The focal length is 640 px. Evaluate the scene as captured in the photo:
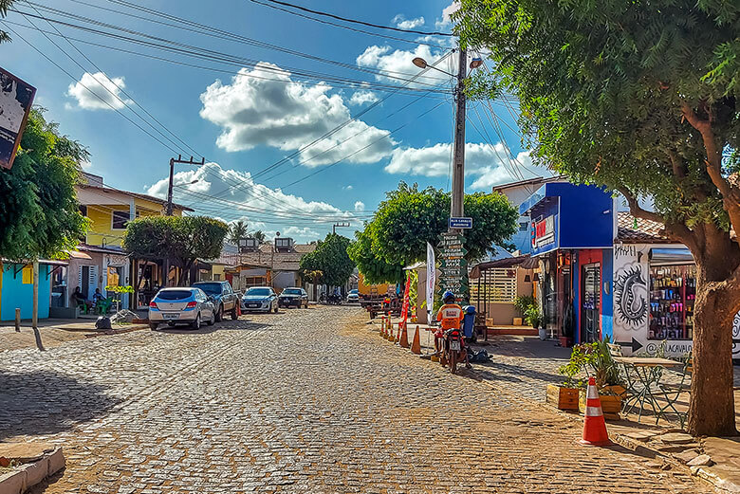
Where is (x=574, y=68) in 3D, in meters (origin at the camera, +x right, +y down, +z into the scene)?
(2.03, -1.77, 6.36)

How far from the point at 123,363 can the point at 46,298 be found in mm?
15736

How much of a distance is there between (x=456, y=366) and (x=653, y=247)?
6.53 metres

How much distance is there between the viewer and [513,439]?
7.58m

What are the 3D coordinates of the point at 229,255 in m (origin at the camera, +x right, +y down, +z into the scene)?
(-14.70, 0.89, 66.88)

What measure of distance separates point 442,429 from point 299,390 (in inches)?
132

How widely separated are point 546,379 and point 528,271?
16066 millimetres

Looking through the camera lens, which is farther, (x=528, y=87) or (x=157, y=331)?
(x=157, y=331)

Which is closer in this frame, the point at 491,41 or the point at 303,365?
the point at 491,41

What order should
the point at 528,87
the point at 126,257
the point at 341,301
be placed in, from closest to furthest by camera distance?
the point at 528,87 < the point at 126,257 < the point at 341,301

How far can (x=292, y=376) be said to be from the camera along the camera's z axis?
39.9ft

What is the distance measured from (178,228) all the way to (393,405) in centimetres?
2676

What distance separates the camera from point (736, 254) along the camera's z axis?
767cm

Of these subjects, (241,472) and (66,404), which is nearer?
(241,472)

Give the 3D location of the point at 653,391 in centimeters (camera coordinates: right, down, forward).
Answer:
(486, 247, 1099)

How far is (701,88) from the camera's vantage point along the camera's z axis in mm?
5898

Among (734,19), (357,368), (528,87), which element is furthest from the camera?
(357,368)

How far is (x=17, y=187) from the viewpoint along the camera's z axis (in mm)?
11859

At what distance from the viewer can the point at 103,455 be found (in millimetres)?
6477

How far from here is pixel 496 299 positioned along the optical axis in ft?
91.4

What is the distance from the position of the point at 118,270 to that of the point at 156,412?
3053cm

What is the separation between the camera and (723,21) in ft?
16.7

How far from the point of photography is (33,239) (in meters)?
12.5
